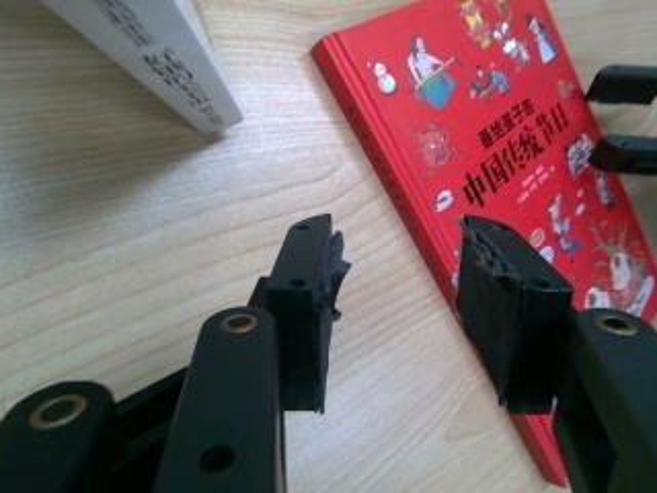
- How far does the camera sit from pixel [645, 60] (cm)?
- 35.5 cm
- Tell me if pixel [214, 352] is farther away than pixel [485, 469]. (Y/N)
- N
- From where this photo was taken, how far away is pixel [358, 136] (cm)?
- 19.2 cm
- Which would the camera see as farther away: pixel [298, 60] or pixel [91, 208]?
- pixel [298, 60]
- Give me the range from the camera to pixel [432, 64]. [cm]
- 20.6 cm
